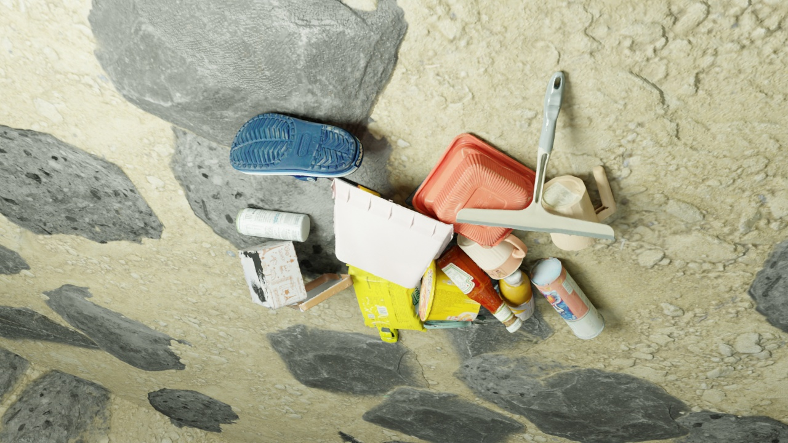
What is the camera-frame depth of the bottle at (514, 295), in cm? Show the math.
Edge pixels: (505, 277), (529, 318)
True span across the line of sight ≈ 9.9 cm
Apparent span = √((529 - 505)² + (318 - 277)²) = 48 px
Focal length ≈ 560 px
Depth = focal length × true span / apparent span = 560 × 9.9 / 48 = 115.5 cm
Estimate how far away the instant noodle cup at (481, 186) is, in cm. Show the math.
Edge pixels: (424, 179), (511, 231)
True span across the line of sight ≈ 16.9 cm
Apparent span = √((511 - 424)² + (231 - 179)²) = 101 px
Depth = focal length × true span / apparent span = 560 × 16.9 / 101 = 93.7 cm
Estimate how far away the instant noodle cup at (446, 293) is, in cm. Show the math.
Edge pixels: (417, 305), (480, 305)
True span across the line of sight ≈ 13.3 cm
Apparent span = 480 - 417 = 63 px
Depth = focal length × true span / apparent span = 560 × 13.3 / 63 = 118.2 cm
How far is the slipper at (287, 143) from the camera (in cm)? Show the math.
Edge pixels: (233, 140), (363, 154)
True span across the line of sight ≈ 22.8 cm
Apparent span = √((363 - 233)² + (154 - 140)²) = 131 px
Depth = focal length × true span / apparent span = 560 × 22.8 / 131 = 97.5 cm
